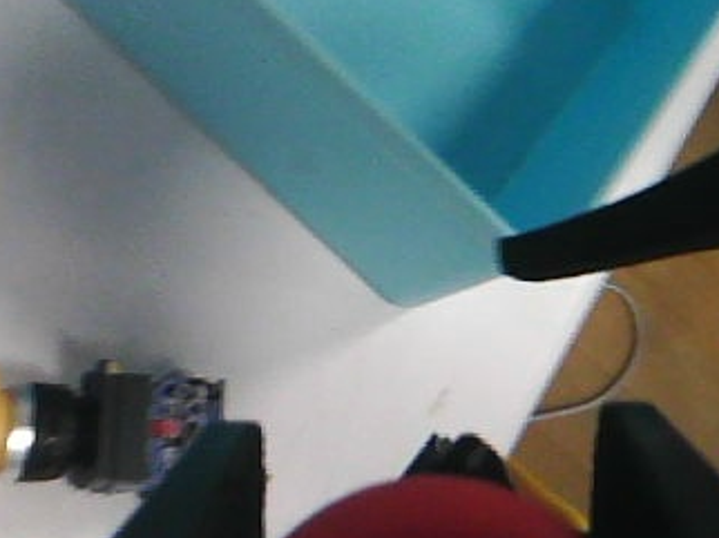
How far into the scene is the surface at x=52, y=376, counting from the camera? In cm, please. Return JSON.
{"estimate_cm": 38.0}
How far into the scene is the surface at x=548, y=331, counting from the camera? In cm, please. Return JSON.
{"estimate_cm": 46.3}
How far into the scene is the surface at x=666, y=521, counting from the camera? In cm, please. Return JSON.
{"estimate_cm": 8.8}
How far into the scene is the surface at x=119, y=164, counting from the camera? In cm, please. Return JSON.
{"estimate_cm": 40.6}
